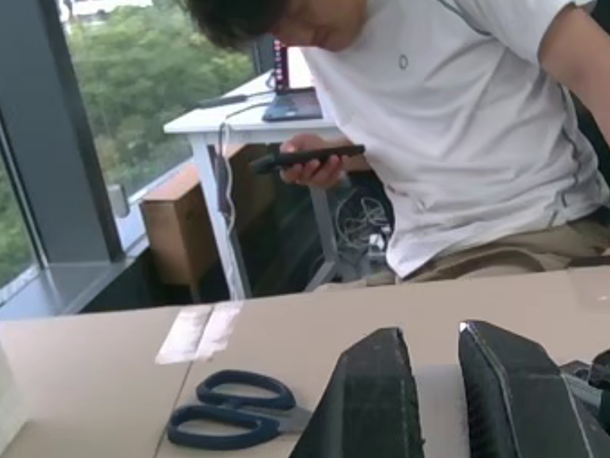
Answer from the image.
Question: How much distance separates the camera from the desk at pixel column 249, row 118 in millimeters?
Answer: 1490 mm.

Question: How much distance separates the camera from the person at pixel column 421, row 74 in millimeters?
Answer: 986 mm.

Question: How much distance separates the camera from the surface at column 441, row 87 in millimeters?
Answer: 982 mm.

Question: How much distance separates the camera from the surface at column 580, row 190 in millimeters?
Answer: 945 mm.

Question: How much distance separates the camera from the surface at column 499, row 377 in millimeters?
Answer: 75 mm.

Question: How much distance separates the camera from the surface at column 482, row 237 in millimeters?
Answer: 952 mm.

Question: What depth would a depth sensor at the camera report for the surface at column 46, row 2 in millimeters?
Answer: 1415 mm.

